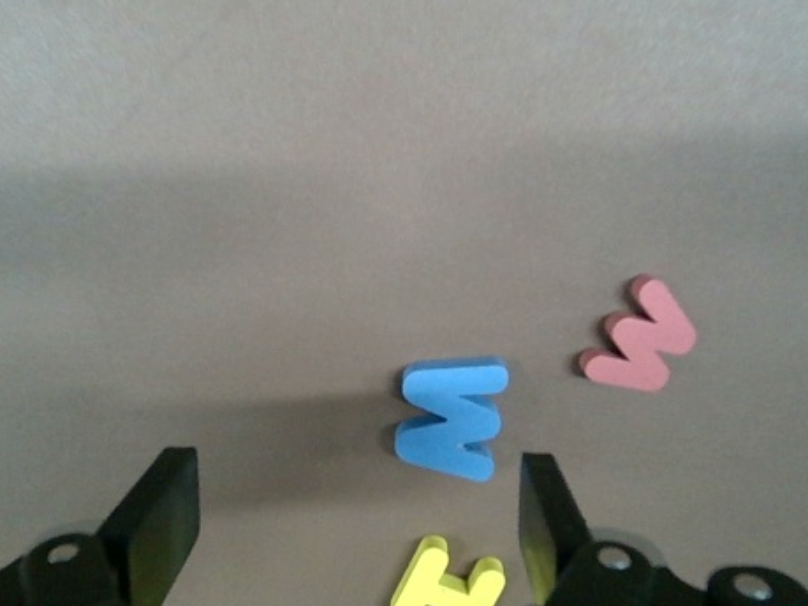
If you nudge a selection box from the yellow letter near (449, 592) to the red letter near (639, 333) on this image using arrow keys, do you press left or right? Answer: right
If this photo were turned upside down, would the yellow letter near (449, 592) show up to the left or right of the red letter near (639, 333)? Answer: right
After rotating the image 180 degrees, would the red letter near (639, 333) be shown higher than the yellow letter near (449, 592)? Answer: no
